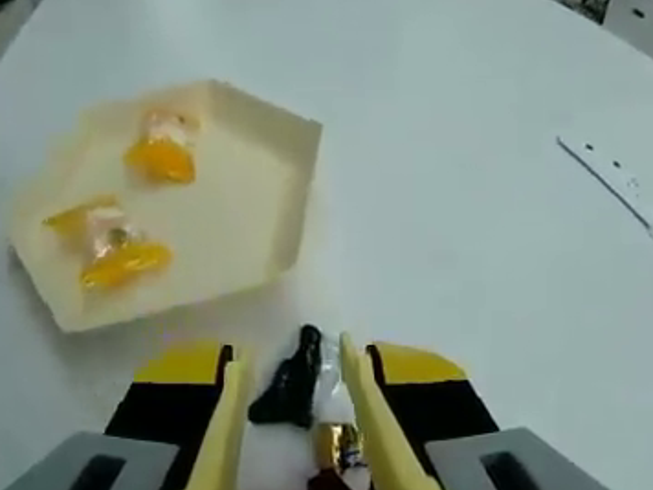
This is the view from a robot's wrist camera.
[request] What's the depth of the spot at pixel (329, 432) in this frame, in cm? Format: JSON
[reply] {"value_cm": 15.7}
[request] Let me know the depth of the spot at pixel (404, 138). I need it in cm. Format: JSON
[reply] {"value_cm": 30.1}
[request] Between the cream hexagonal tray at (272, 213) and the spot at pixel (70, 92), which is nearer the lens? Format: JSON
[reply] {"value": "cream hexagonal tray at (272, 213)"}
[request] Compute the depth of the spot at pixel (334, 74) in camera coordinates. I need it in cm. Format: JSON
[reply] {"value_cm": 36.5}
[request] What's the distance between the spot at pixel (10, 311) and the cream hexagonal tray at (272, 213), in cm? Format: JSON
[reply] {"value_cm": 18.2}
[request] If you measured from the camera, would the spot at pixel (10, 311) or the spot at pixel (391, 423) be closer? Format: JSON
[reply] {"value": "spot at pixel (391, 423)"}
